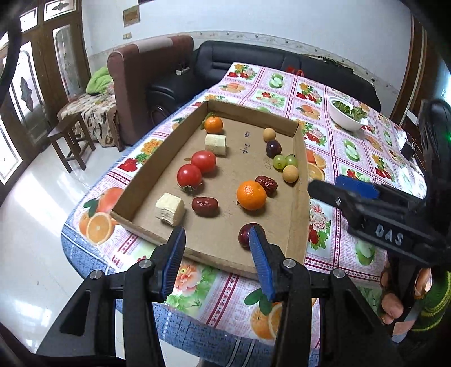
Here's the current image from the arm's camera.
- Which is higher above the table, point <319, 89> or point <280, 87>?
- Point <319, 89>.
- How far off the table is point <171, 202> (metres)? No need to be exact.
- Approx. 0.03 m.
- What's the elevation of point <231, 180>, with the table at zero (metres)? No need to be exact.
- Approx. 0.00 m.
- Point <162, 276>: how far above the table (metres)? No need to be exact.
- Approx. 0.10 m.
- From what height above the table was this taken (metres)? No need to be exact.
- Approx. 0.18 m.
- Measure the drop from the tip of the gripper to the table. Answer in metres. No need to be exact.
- Approx. 0.06 m.
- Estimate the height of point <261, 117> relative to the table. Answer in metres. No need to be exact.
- Approx. 0.02 m.
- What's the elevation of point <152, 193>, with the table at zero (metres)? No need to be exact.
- Approx. 0.00 m.
